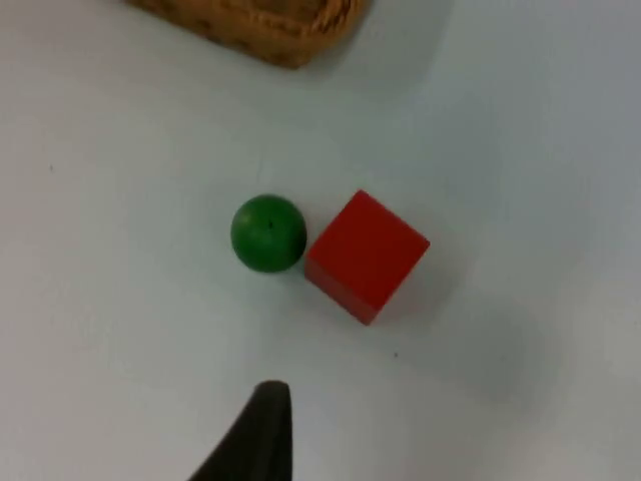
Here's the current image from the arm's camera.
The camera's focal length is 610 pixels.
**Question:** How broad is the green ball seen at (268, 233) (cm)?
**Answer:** 4.3 cm

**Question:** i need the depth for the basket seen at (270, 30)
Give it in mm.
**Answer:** 334 mm

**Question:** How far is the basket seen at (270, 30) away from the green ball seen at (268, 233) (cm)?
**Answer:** 11.1 cm

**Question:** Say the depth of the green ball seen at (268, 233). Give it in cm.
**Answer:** 33.3 cm

